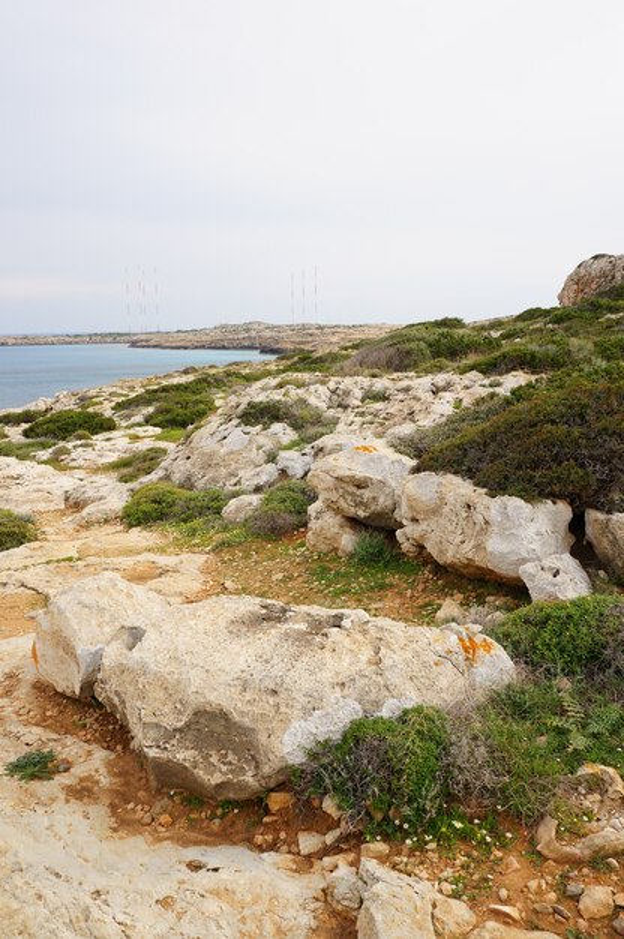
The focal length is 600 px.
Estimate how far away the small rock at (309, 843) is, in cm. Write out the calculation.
Opposite edges: (297, 843), (325, 843)
Real size ≈ 19.3 cm
Size in the image = 325 − 297 = 28 px
Distance from the camera = focal length × real size ÷ size in the image = 600 × 19.3 ÷ 28 = 413.6 cm
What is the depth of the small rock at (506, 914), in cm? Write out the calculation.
Opposite edges: (488, 905), (522, 918)
Real size ≈ 20.7 cm
Size in the image = √((522 − 488)² + (918 − 905)²) = 36 px
Distance from the camera = focal length × real size ÷ size in the image = 600 × 20.7 ÷ 36 = 345.0 cm
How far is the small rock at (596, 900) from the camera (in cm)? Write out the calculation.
Opposite edges: (577, 903), (614, 903)
Real size ≈ 21.2 cm
Size in the image = 614 − 577 = 37 px
Distance from the camera = focal length × real size ÷ size in the image = 600 × 21.2 ÷ 37 = 343.8 cm
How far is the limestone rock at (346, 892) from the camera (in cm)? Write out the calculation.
Opposite edges: (342, 864), (342, 913)
Real size ≈ 30.1 cm
Size in the image = 913 − 864 = 49 px
Distance from the camera = focal length × real size ÷ size in the image = 600 × 30.1 ÷ 49 = 368.6 cm
